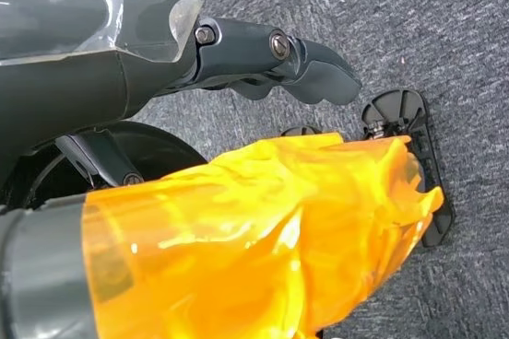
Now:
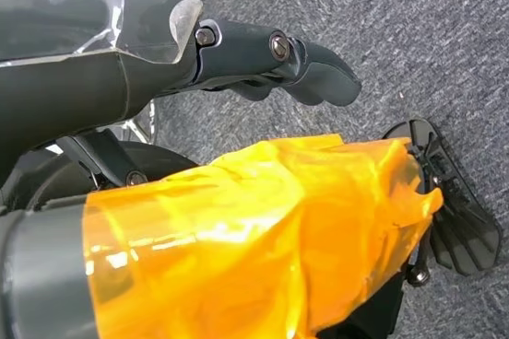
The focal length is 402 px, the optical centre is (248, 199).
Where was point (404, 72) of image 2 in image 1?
[412, 36]
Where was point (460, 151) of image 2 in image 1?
[441, 133]
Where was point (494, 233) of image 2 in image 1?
[447, 217]
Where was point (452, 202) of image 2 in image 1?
hidden
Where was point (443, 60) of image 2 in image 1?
[454, 35]
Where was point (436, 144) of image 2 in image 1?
[421, 120]
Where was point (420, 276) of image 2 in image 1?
hidden
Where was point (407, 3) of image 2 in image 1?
out of view
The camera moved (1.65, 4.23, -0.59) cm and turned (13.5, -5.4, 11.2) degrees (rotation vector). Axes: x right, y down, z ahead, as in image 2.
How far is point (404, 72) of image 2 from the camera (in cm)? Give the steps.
Match in image 1: (412, 36)
Lens distortion: small
Corrected for the turn = (412, 36) rotated by (-13.5, 5.4, -11.2) degrees = (419, 103)
Parallax in y = 103 − 72 = 31 px
Pixels from centre = 103 − 199 = -96 px
Depth = (focal length × move down − pixels from centre × move ahead) ÷ parallax = (402 × 4.23 − (-96) × (-0.59)) ÷ 31 = (1700.46 − 56.64) ÷ 31 = 1643.82 ÷ 31 = 53.0 cm
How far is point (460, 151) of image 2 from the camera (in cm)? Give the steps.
Match in image 1: (441, 133)
Lens distortion: small
Corrected for the turn = (441, 133) rotated by (-13.5, 5.4, -11.2) degrees = (477, 186)
Parallax in y = 186 − 151 = 35 px
Pixels from centre = 186 − 199 = -13 px
Depth = (focal length × move down − pixels from centre × move ahead) ÷ parallax = (402 × 4.23 − (-13) × (-0.59)) ÷ 35 = (1700.46 − 7.67) ÷ 35 = 1692.79 ÷ 35 = 48.4 cm
